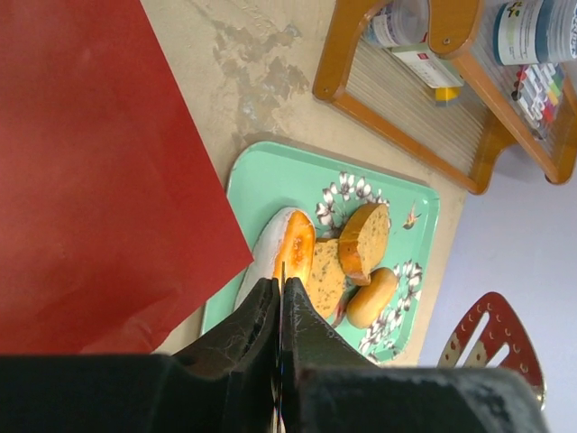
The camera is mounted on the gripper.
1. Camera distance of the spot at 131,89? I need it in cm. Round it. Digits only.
26
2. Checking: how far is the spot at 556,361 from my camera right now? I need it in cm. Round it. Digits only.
65
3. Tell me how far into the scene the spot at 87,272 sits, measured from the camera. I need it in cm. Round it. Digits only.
26
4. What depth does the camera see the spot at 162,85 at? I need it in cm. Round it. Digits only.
27
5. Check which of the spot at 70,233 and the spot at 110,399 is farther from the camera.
spot at 70,233
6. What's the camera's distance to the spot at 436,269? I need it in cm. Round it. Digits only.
78
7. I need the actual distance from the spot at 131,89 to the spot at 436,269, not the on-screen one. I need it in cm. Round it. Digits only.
68
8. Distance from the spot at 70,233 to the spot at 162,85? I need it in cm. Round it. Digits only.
11
